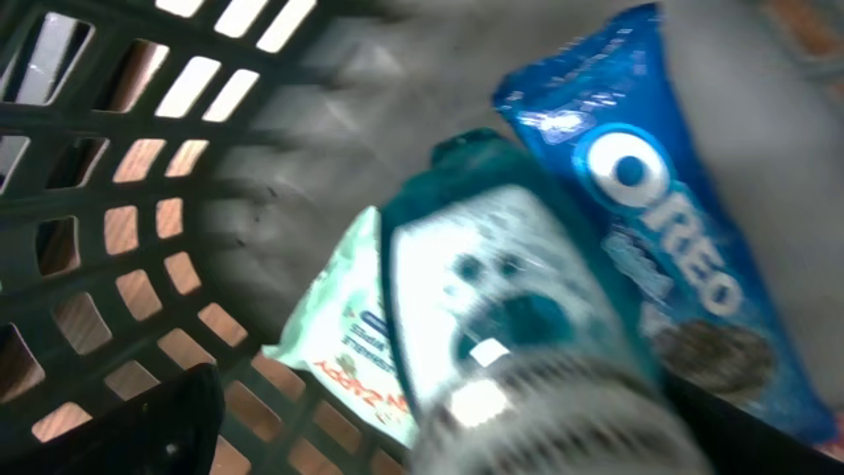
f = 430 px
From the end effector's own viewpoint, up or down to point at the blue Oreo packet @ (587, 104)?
Up.
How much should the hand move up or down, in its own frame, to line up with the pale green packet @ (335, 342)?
Down by 4.7 centimeters.
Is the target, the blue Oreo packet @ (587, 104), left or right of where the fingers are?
Right.
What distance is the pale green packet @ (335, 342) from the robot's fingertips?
9.3 centimeters.
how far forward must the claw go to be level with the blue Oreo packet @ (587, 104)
8.4 centimeters.
